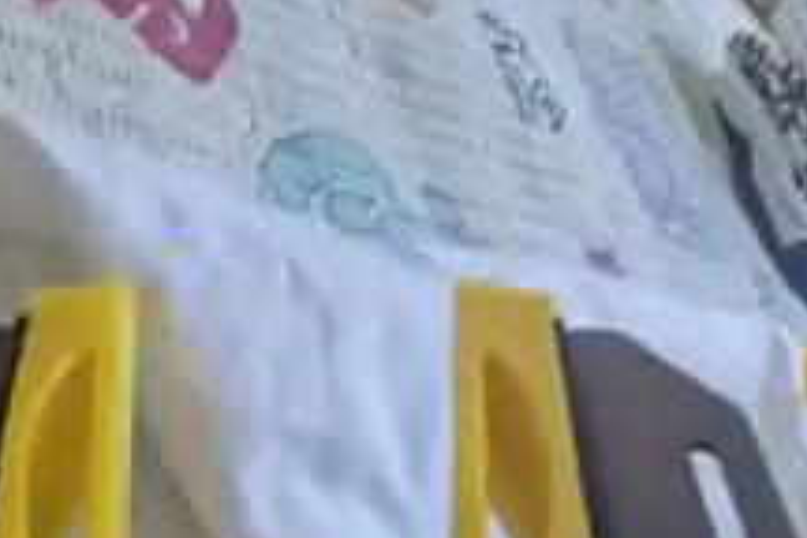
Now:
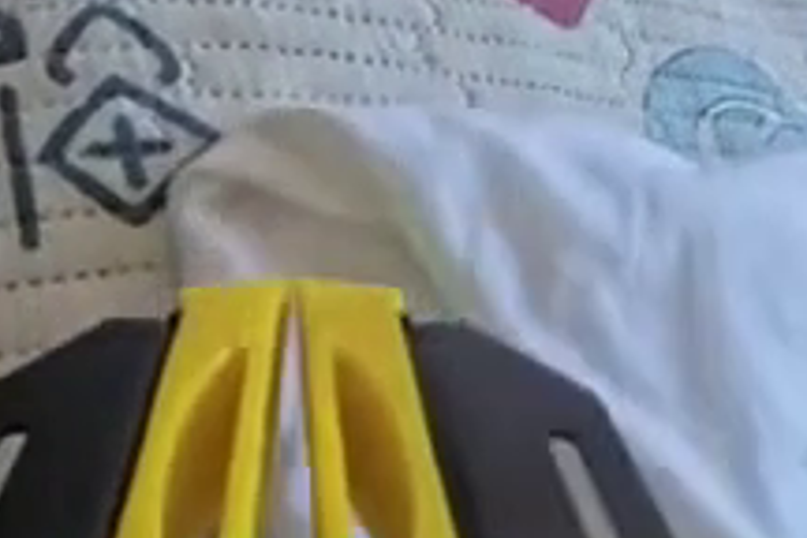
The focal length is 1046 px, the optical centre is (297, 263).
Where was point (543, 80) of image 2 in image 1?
[164, 128]
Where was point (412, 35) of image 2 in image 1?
[42, 60]
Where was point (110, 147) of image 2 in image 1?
out of view
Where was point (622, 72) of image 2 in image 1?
[242, 136]
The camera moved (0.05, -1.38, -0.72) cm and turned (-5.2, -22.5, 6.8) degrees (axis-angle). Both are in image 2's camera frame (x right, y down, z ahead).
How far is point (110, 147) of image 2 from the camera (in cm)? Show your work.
In image 1: out of view, so can't triangulate
Estimated depth ≈ 22.0 cm
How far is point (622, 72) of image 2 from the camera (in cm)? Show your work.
In image 1: (242, 136)
Lens distortion: too large to triangulate
Estimated depth ≈ 30.4 cm
